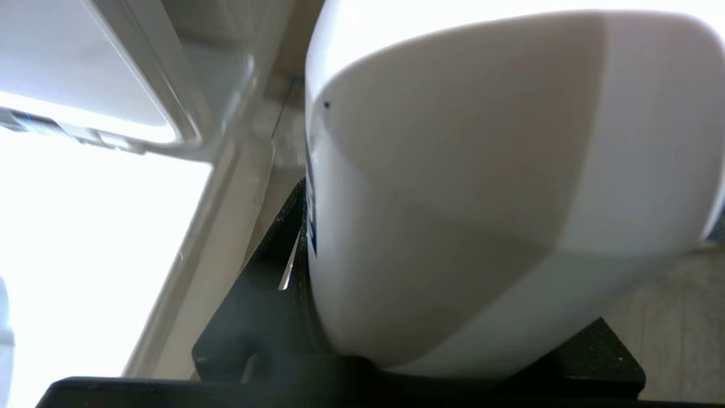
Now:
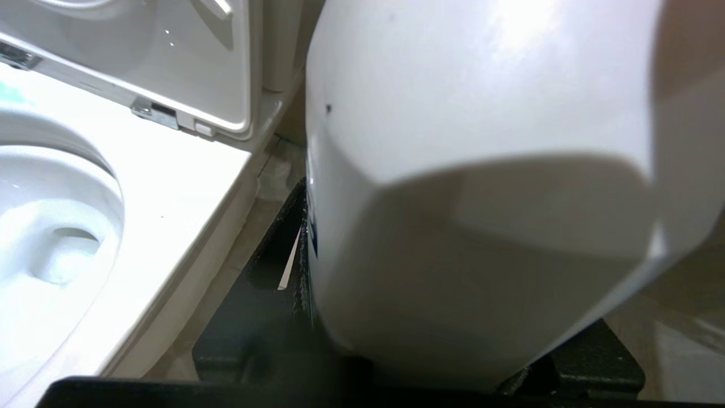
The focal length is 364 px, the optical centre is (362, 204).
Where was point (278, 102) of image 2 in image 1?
[248, 59]
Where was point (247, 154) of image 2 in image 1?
[206, 164]
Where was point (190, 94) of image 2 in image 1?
[61, 84]
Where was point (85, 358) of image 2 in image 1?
out of view
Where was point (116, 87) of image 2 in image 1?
out of view
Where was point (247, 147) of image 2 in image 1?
[204, 155]
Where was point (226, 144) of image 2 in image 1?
[169, 151]
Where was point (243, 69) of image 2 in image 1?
[111, 22]
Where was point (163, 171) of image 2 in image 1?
[71, 219]
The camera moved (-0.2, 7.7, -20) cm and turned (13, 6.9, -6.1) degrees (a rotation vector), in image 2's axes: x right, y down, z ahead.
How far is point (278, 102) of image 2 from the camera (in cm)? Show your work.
Same point in image 1: (248, 59)
Lens distortion: small
Corrected for the turn = (248, 59) rotated by (-13, -6.9, 6.1) degrees = (219, 131)
Shift in x = 219 - 278 = -59 px
Pixels from centre = 219 - 362 = -143 px
Depth = (focal length * move right - pixels from centre * move ahead) / shift = (364 * (-0.2) - (-143) * (-20)) / (-59) = (-72.8 - 2860) / (-59) = -2932.8 / (-59) = 49.7 cm
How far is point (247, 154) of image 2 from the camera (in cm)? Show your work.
Same point in image 1: (206, 164)
Lens distortion: small
Corrected for the turn = (206, 164) rotated by (-13, -6.9, 6.1) degrees = (153, 227)
Shift in x = 153 - 247 = -94 px
Pixels from centre = 153 - 362 = -209 px
Depth = (focal length * move right - pixels from centre * move ahead) / shift = (364 * (-0.2) - (-209) * (-20)) / (-94) = (-72.8 - 4180) / (-94) = -4252.8 / (-94) = 45.2 cm
